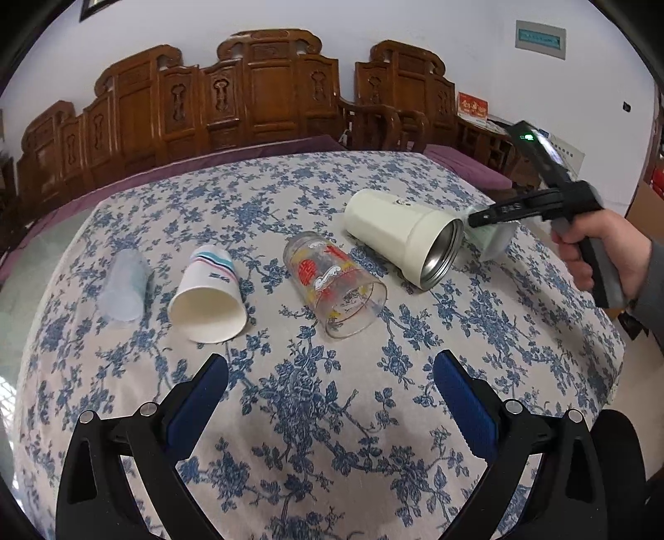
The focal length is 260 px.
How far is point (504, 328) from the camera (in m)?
0.252
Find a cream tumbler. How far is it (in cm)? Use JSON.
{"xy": [420, 239], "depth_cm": 24.0}
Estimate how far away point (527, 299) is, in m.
0.289
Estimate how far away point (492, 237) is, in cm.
25.6
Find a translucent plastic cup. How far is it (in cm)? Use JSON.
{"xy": [310, 257], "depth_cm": 23.7}
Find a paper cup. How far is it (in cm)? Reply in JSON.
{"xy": [206, 308], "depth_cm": 20.4}
